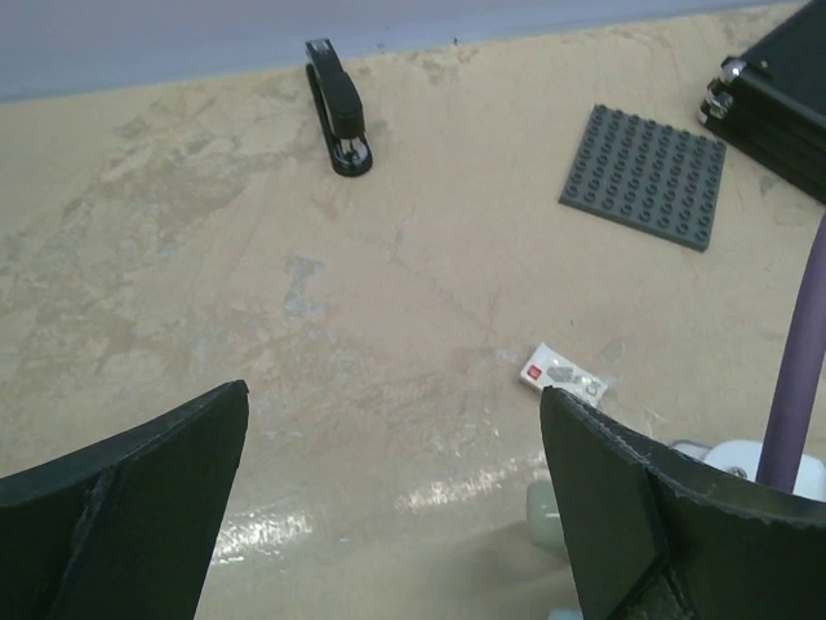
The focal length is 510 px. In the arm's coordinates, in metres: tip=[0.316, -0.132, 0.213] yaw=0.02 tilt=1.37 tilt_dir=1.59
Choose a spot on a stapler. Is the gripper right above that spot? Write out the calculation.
Stapler: pixel (337, 97)
Going straight down, the gripper lands at: (404, 510)
Offset right in the image: about -0.056 m
Offset up in the image: about 0.304 m
Image right, in the arm's axes = (cos(yaw), sin(yaw)) = (cos(0.02), sin(0.02)) = (1.000, 0.020)
Image up, in the arm's axes = (-sin(yaw), cos(yaw)) = (-0.020, 1.000)
Move = offset right * image right + offset up * image up = -0.056 * (1.000, 0.020) + 0.304 * (-0.020, 1.000) = (-0.062, 0.303) m
Target = tip + move = (0.316, -0.132) + (-0.062, 0.303) = (0.254, 0.171) m
Length of the move = sqrt((-0.062)^2 + 0.303^2) = 0.309 m
Lined up (within 0.02 m)? 0.309 >= 0.02, so no
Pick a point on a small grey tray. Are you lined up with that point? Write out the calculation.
Small grey tray: pixel (643, 175)
Going straight down, the gripper lands at: (404, 510)
Offset right in the image: about 0.210 m
Offset up in the image: about 0.276 m
Image right, in the arm's axes = (cos(yaw), sin(yaw)) = (cos(0.02), sin(0.02)) = (1.000, 0.020)
Image up, in the arm's axes = (-sin(yaw), cos(yaw)) = (-0.020, 1.000)
Move = offset right * image right + offset up * image up = 0.210 * (1.000, 0.020) + 0.276 * (-0.020, 1.000) = (0.204, 0.280) m
Target = tip + move = (0.316, -0.132) + (0.204, 0.280) = (0.520, 0.148) m
Length of the move = sqrt(0.204^2 + 0.280^2) = 0.346 m
Lined up (within 0.02 m)? 0.346 >= 0.02, so no
